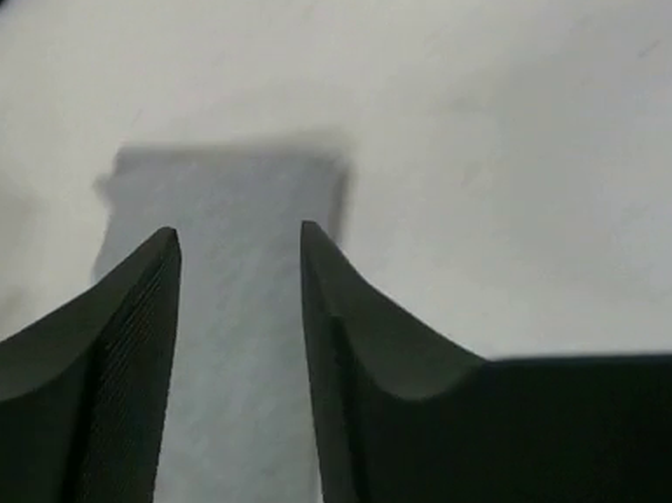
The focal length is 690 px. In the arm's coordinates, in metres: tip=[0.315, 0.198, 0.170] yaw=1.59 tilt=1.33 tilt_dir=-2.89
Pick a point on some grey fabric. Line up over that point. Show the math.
Grey fabric: pixel (236, 475)
Going straight down, the gripper lands at: (533, 303)
Offset right in the image ≈ -0.155 m
Offset up in the image ≈ -0.064 m
Image right, in the arm's axes = (cos(yaw), sin(yaw)) = (cos(1.59), sin(1.59)) = (-0.019, 1.000)
Image up, in the arm's axes = (-sin(yaw), cos(yaw)) = (-1.000, -0.019)
Move = offset right × image right + offset up × image up = -0.155 × (-0.019, 1.000) + (-0.064) × (-1.000, -0.019) = (0.067, -0.154) m
New position = tip + move = (0.315, 0.198) + (0.067, -0.154) = (0.382, 0.044) m
Distance to move = √(0.067² + (-0.154)²) = 0.168 m
Lined up already (within 0.02 m)? 0.168 ≥ 0.02, so no
